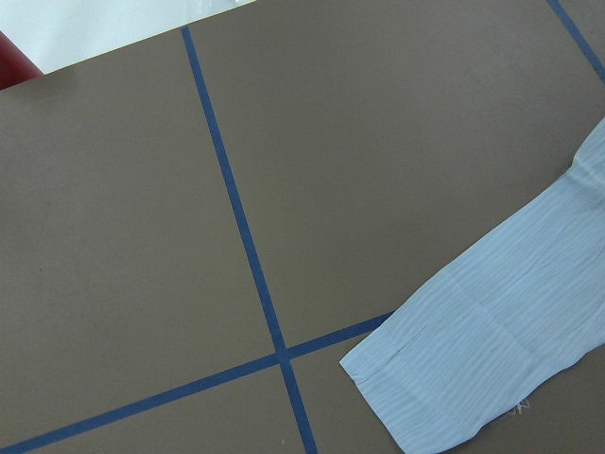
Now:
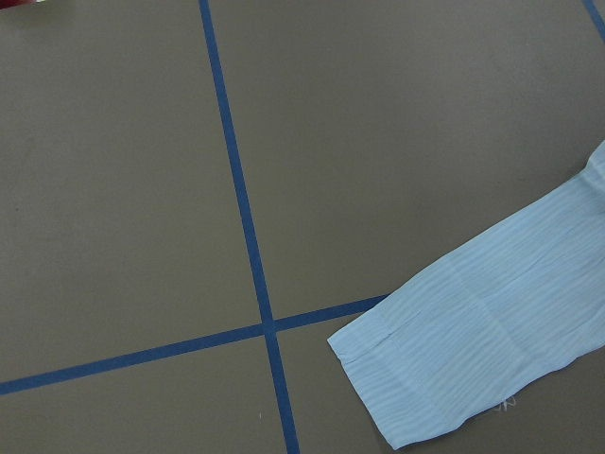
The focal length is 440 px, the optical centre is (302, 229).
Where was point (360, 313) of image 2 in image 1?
[368, 333]
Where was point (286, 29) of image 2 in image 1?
[270, 71]
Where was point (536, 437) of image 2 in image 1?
[554, 437]
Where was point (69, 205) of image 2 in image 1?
[87, 260]
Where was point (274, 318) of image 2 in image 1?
[287, 346]
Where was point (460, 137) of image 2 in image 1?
[446, 152]
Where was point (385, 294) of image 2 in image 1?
[391, 311]
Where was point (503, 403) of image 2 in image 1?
[517, 406]
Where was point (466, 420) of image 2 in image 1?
[482, 427]
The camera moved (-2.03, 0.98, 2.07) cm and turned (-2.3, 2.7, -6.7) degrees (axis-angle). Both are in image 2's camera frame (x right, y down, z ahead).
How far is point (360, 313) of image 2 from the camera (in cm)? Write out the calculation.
Match in image 1: (368, 333)
Lens distortion: small
Without the rotation = (368, 333) rotated by (2.3, -2.7, 6.7) degrees = (335, 320)
Disparity in x = 335 - 360 = -25 px
Pixels from centre = 335 - 302 = 33 px
Depth = (focal length × move right - pixels from centre × move ahead) / disparity = (440 × (-2.03) - 33 × 2.07) / (-25) = (-893.2 - 68.31) / (-25) = -961.51 / (-25) = 38.5 cm
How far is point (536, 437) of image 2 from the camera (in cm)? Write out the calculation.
Match in image 1: (554, 437)
Lens distortion: small
Without the rotation = (554, 437) rotated by (2.3, -2.7, 6.7) degrees = (499, 437)
Disparity in x = 499 - 536 = -37 px
Pixels from centre = 499 - 302 = 197 px
Depth = (focal length × move right - pixels from centre × move ahead) / disparity = (440 × (-2.03) - 197 × 2.07) / (-37) = (-893.2 - 407.79) / (-37) = -1300.99 / (-37) = 35.2 cm
